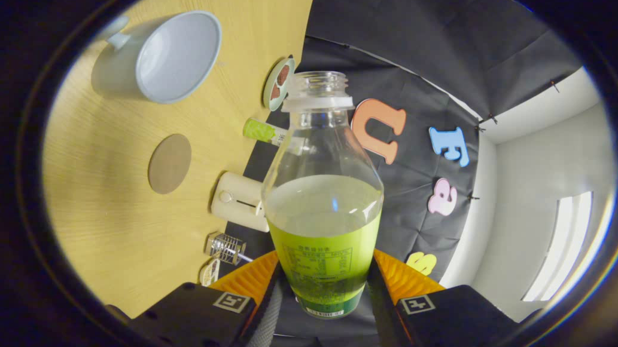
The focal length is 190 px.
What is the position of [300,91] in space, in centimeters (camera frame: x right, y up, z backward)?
(-0.5, 4.4, -8.3)

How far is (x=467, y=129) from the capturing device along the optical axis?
975 mm

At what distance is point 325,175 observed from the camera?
0.265ft

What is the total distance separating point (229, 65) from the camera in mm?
324

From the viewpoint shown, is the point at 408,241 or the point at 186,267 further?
the point at 408,241

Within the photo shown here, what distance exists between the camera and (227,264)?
678 mm

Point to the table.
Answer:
(97, 211)

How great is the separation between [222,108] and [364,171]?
441 millimetres

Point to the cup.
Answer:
[172, 56]

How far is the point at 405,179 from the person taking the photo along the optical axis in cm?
86.8

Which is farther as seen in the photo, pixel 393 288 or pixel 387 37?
pixel 387 37

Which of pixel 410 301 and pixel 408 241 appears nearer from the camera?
pixel 410 301

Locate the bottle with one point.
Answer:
[322,193]

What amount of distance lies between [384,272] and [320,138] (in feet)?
0.312

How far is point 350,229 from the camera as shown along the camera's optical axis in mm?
80

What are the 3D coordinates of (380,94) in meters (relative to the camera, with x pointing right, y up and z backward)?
(0.348, 0.456, -0.838)

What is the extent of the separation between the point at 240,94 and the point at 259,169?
1.220 ft

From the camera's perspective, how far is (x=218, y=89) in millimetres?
341

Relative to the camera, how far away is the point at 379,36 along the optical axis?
2.235 ft

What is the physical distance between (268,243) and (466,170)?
4.169 feet
